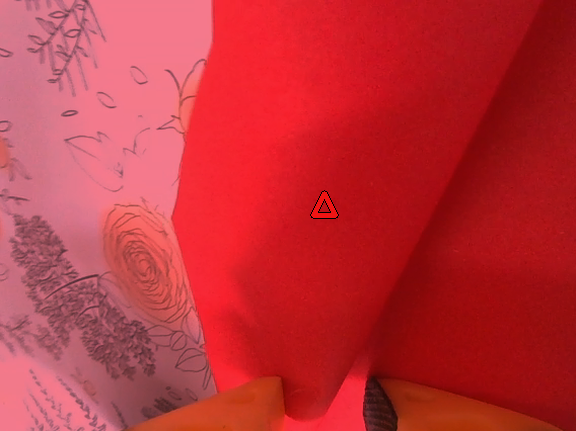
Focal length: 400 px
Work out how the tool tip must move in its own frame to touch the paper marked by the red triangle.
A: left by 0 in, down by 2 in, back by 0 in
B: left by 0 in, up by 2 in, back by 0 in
B
